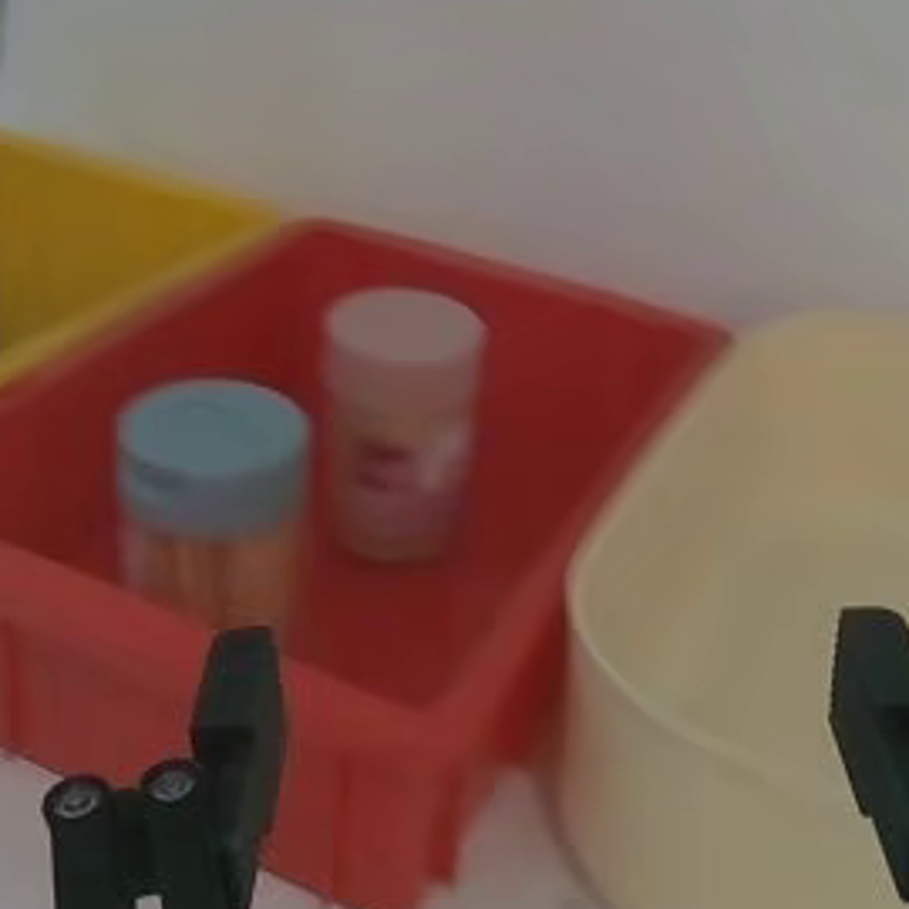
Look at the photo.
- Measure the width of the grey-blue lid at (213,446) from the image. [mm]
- about 46 millimeters
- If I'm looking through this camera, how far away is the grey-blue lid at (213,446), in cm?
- about 33.1 centimeters
